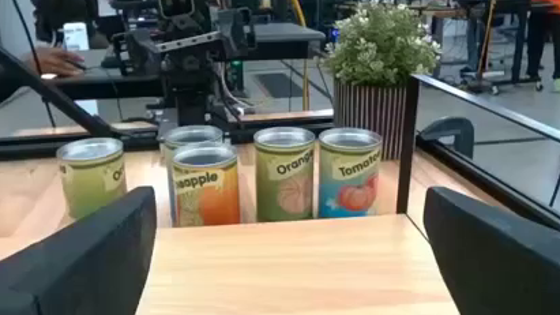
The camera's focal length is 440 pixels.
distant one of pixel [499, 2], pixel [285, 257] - Pixel [499, 2]
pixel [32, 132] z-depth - 82.0 centimetres
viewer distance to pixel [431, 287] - 33.4 centimetres
